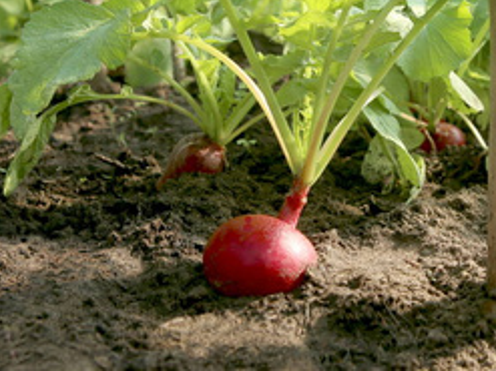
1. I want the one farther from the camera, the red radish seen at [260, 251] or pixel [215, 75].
Pixel [215, 75]
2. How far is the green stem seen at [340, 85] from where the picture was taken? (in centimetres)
About 48cm
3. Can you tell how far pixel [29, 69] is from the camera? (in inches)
About 18in
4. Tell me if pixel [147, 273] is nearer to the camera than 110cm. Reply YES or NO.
YES
